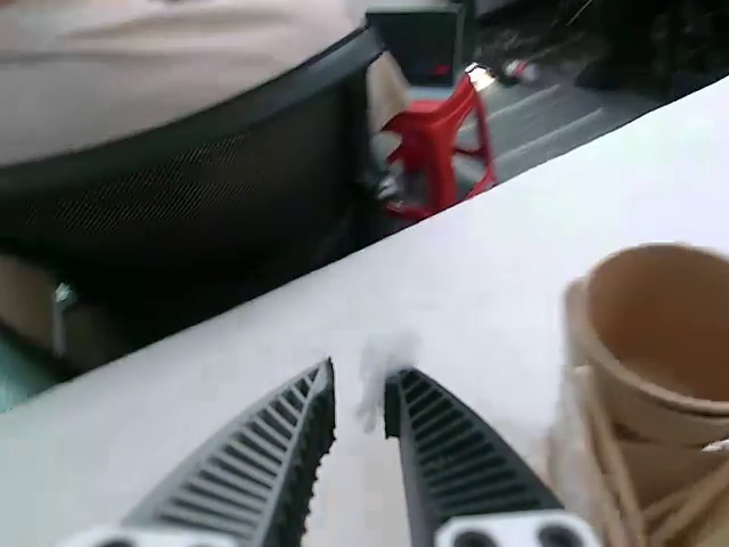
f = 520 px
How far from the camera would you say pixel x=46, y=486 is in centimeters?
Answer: 39.7
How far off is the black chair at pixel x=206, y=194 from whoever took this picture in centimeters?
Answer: 45.1
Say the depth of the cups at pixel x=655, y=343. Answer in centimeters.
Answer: 25.5
